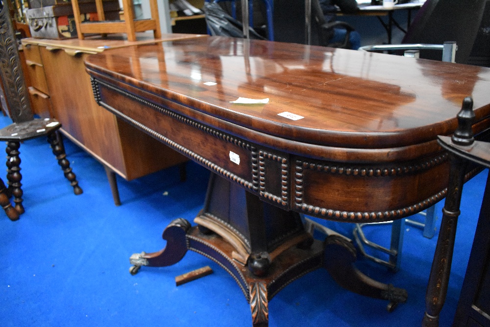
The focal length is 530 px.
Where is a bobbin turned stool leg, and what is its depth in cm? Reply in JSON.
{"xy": [14, 174], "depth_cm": 240.5}
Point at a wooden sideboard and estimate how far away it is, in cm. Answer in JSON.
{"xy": [82, 110], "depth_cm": 240.7}
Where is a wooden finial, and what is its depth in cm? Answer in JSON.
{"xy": [464, 124], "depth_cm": 114.7}
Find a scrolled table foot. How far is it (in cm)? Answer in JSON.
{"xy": [353, 276], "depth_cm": 177.6}
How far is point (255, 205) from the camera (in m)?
1.67
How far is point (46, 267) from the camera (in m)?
2.04
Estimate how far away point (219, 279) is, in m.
1.95
